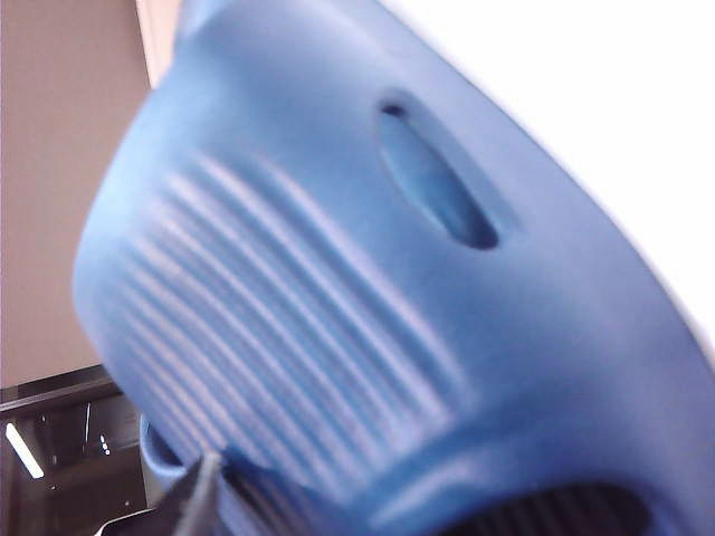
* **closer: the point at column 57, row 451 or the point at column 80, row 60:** point at column 80, row 60
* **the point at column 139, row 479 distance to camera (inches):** 122.1
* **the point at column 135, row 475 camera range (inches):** 122.8
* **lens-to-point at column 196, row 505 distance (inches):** 3.6
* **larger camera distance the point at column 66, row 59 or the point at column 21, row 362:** point at column 21, row 362
